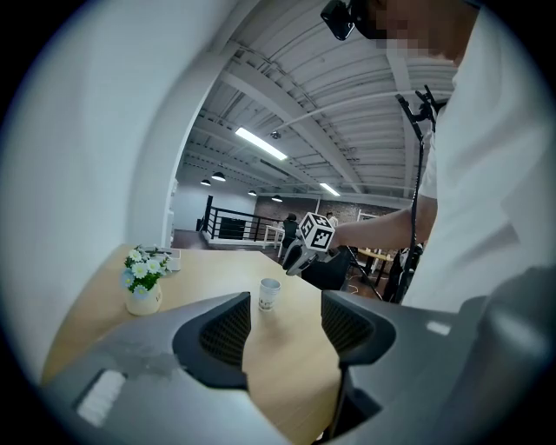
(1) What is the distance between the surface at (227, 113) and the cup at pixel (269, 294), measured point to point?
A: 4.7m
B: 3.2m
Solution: B
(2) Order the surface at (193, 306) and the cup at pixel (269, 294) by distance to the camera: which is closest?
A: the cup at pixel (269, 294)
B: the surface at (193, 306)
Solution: B
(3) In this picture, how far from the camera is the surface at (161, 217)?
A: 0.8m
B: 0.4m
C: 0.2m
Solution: A
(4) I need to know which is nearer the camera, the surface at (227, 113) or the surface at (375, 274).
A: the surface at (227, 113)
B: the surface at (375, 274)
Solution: A
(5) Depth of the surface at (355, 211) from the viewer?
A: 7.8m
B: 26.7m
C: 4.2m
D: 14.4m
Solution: C
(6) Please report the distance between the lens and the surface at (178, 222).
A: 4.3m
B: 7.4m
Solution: A
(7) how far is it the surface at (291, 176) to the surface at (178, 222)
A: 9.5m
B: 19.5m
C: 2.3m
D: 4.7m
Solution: D
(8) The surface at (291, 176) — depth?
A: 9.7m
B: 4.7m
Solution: B
